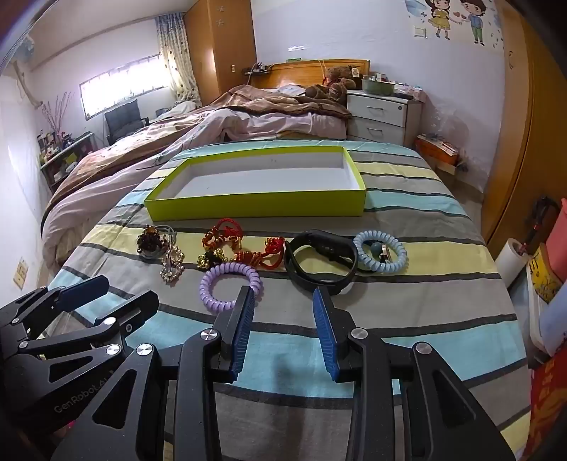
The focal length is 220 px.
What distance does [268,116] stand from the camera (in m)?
0.99

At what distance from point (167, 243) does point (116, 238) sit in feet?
0.37

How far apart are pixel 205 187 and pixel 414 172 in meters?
0.35

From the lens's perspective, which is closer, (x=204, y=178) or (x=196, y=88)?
(x=204, y=178)

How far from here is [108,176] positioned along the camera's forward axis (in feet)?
2.04

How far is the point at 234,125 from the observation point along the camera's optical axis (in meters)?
0.83

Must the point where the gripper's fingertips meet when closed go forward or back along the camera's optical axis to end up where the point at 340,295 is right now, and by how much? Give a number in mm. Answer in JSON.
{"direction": "forward", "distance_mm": 35}

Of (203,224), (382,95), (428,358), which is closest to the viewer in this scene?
(428,358)

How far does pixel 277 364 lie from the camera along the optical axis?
0.13 meters

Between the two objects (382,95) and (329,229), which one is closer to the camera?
(329,229)

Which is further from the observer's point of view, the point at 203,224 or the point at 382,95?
the point at 382,95

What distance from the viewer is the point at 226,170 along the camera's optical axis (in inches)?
14.15

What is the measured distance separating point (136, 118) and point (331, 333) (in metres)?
2.93

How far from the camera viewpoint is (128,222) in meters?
0.27

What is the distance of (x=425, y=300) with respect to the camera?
14.8cm

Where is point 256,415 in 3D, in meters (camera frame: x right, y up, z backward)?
(-0.015, -0.108, -0.099)

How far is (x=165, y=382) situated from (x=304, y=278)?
0.12m

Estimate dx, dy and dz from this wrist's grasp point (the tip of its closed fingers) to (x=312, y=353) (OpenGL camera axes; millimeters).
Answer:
(19, -40, -1)

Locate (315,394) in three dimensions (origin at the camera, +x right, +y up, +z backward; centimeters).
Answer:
(2.1, -9.6, -10.8)

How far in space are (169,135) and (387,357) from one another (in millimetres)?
1114

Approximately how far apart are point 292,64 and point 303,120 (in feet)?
3.97

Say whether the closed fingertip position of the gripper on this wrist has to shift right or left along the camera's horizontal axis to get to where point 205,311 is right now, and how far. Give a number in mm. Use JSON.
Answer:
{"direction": "left", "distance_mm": 63}

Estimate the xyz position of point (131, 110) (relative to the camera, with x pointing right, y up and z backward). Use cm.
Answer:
(-179.7, 152.4, -180.5)

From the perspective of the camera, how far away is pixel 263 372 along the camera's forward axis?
122 mm

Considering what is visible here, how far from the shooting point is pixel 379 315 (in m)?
0.15

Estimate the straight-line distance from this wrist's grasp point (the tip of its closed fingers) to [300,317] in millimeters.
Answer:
35

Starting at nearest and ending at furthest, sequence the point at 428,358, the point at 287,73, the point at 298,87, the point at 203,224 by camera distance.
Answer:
the point at 428,358, the point at 203,224, the point at 298,87, the point at 287,73
